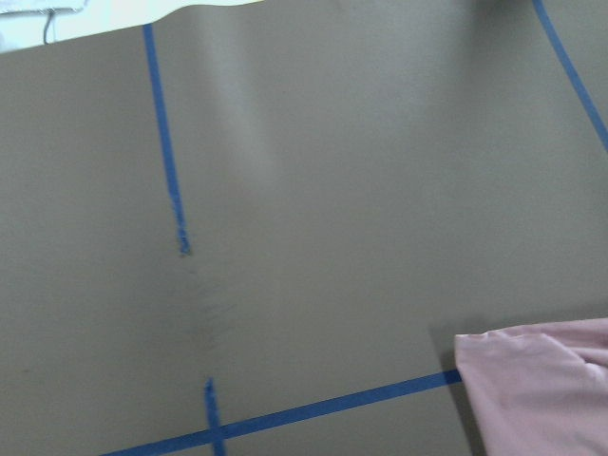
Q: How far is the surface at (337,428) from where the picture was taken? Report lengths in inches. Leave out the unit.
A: 13.2
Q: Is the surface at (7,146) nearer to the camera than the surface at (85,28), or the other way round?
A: surface at (7,146)
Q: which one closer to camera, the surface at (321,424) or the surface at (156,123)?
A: surface at (321,424)
